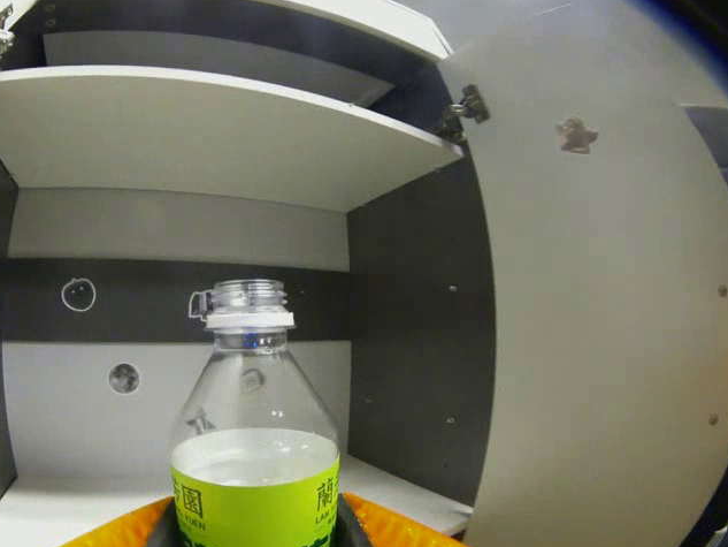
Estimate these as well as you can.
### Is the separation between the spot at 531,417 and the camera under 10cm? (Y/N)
N.

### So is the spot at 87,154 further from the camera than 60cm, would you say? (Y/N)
N.

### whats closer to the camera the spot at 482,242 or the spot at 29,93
The spot at 29,93.

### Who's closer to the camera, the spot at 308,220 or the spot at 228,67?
The spot at 228,67.

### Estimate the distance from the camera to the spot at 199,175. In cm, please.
41.0cm.

